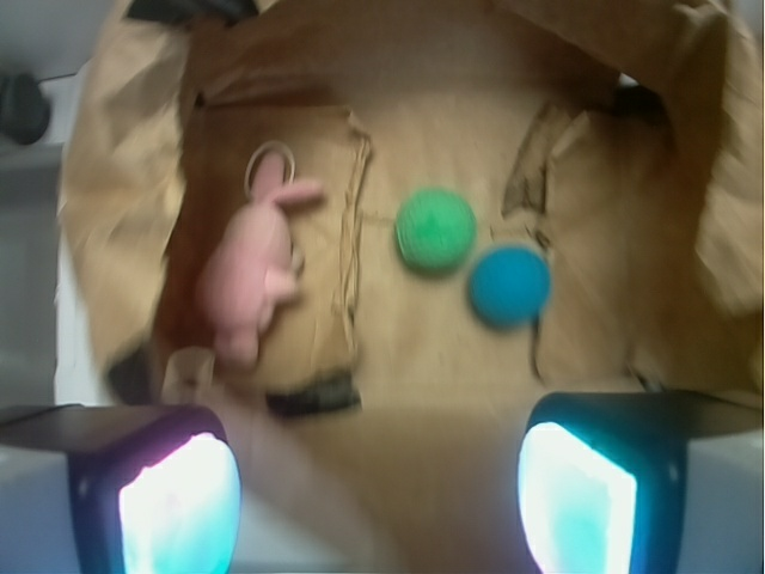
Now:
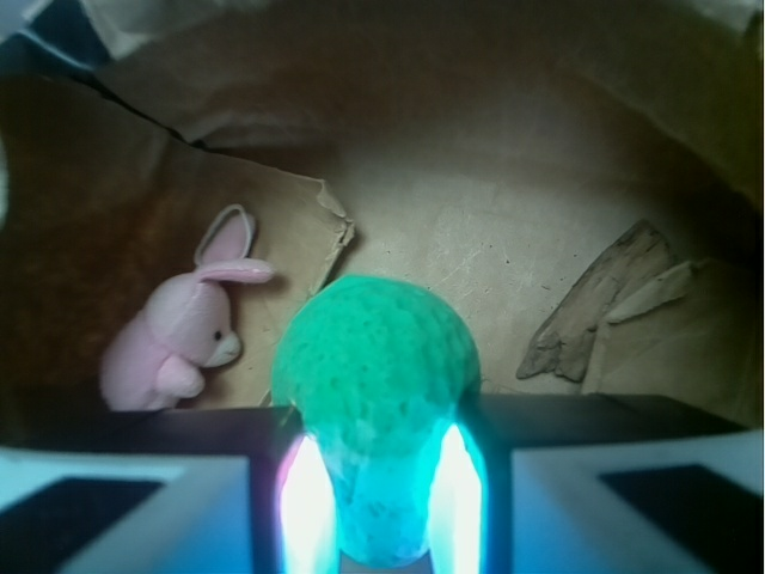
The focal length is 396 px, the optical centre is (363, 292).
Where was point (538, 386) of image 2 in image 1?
[516, 219]
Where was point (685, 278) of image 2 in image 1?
[585, 121]
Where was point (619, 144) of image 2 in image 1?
[527, 54]
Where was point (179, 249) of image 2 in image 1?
[209, 198]
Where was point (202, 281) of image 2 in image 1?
[274, 205]
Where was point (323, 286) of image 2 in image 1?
[358, 193]
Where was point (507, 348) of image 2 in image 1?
[490, 199]
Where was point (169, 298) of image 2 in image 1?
[254, 221]
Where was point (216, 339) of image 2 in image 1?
[291, 248]
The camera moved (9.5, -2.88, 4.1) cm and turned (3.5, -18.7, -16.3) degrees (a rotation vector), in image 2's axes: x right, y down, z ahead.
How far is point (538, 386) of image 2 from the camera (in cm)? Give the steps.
Same point in image 1: (516, 219)
Lens distortion: small
With the camera's turn undone = (516, 219) rotated by (-3.5, 18.7, 16.3) degrees = (705, 307)
Shift in x = 705 - 538 = 167 px
Pixels from centre = 705 - 363 = 342 px
Depth = (focal length * move right - pixels from centre * move ahead) / shift = (396 * 9.5 - 342 * 4.1) / 167 = (3762 - 1402.2) / 167 = 2359.8 / 167 = 14.1 cm
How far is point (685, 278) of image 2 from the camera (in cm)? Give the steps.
Same point in image 1: (585, 121)
Lens distortion: too large to triangulate
Estimated depth ~ 10.6 cm
